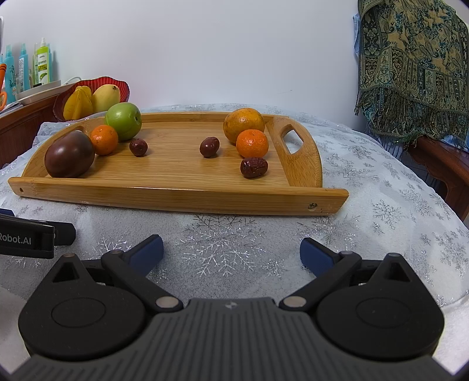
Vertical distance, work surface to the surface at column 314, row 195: 2.8 cm
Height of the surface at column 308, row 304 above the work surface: 6.4 cm
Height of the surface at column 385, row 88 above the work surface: 11.2 cm
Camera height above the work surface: 12.2 cm
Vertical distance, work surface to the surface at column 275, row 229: 0.0 cm
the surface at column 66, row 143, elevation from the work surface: 5.2 cm
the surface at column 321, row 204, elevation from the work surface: 1.9 cm
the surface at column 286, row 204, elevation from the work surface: 1.8 cm
